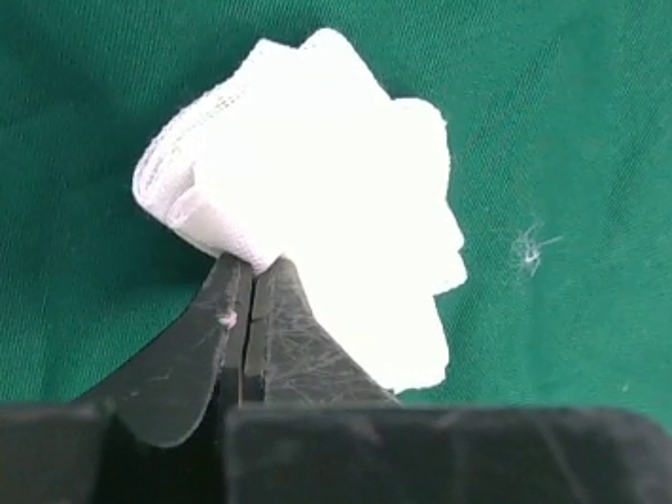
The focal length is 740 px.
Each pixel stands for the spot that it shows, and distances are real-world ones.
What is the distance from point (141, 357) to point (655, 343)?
157mm

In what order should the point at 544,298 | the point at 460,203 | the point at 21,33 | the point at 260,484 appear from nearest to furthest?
the point at 260,484, the point at 21,33, the point at 460,203, the point at 544,298

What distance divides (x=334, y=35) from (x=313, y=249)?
0.129ft

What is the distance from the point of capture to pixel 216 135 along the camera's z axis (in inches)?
4.84

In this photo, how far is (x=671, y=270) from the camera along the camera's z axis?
19.4 centimetres

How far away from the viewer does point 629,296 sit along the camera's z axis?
0.633 feet

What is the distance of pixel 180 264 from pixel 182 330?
41 mm

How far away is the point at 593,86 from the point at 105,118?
100mm

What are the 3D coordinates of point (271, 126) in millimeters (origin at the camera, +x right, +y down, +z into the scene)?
(-11, -22, 128)

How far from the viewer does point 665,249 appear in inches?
7.44

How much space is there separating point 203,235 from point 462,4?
64 millimetres

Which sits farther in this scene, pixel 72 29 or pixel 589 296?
pixel 589 296

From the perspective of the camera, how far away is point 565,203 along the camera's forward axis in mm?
170

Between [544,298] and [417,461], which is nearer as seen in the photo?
[417,461]

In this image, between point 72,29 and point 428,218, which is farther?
point 428,218

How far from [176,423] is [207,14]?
0.075 m

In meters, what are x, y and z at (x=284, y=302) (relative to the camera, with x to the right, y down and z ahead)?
(-0.008, 0.008, 0.115)

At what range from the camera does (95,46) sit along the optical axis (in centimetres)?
11.6

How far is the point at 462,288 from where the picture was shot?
17.0cm

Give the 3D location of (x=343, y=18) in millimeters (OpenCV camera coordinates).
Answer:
(1, -42, 129)

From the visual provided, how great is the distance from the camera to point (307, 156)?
133mm

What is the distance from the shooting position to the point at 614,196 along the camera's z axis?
0.174 m

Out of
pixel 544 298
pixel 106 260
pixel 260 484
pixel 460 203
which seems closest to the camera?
pixel 260 484
